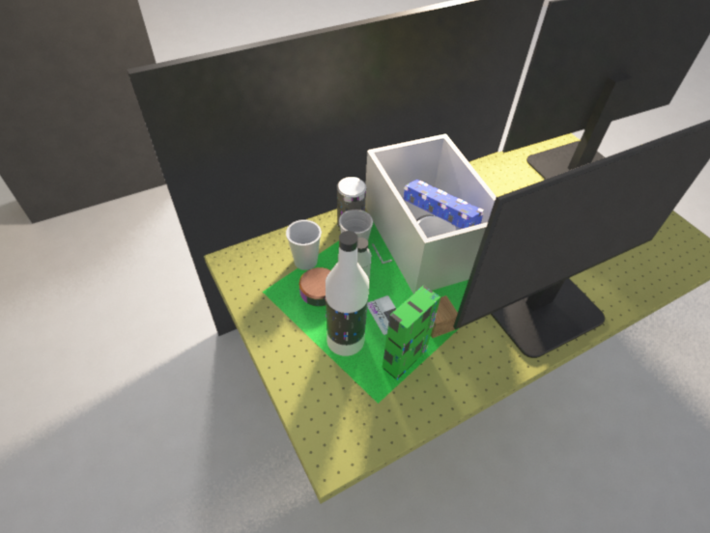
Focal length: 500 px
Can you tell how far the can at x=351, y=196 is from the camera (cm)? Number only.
110.6
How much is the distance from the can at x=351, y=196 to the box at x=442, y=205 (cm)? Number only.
20.3
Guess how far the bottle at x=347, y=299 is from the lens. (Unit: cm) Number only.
84.1
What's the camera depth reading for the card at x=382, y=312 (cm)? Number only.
105.3
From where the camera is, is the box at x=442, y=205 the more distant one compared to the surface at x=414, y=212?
No.
